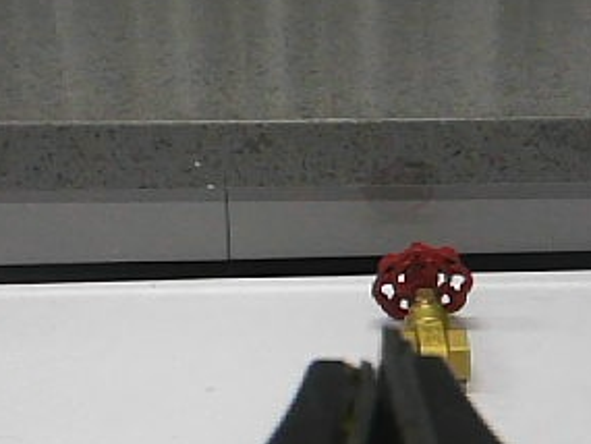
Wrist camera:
Point (139, 121) to point (137, 281), how far, in centimeters? No need to be exact.
10
Point (299, 129) to point (152, 308), how far, in centimeters? No need to be exact.
13
Point (1, 102) to point (254, 113), how far, in centimeters? No need to be exact.
15
Depth reading at point (504, 337), in centimeters? No need to be exact.
53
In this photo, does point (254, 113) lie less than 100 centimetres from the point the shot was taken from?
yes
